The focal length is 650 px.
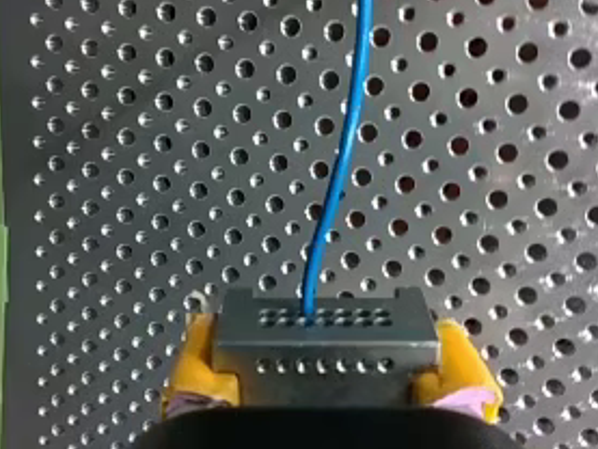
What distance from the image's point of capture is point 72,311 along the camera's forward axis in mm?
362

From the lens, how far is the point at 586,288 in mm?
276

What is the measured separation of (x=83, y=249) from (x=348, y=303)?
0.246m

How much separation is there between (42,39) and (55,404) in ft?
0.672

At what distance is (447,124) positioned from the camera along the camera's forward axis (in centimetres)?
27.7

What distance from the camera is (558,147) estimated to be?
266 mm

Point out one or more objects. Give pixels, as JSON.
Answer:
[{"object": "blue cable", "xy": [348, 150]}]

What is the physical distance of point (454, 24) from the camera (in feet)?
0.889

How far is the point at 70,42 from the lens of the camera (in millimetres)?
322

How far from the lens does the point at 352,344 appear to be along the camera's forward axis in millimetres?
124

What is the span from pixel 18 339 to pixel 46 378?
28 millimetres

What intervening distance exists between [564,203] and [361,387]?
0.589 ft

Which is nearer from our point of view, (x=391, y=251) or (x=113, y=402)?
(x=391, y=251)

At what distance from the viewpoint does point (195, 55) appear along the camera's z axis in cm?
30.4

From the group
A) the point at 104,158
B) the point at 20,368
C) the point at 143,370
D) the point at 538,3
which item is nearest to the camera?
the point at 538,3

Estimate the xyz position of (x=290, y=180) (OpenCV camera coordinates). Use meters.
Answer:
(-0.004, -0.021, 0.305)

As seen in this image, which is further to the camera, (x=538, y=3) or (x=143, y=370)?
(x=143, y=370)

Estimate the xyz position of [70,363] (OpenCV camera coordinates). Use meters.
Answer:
(-0.130, 0.079, 0.372)
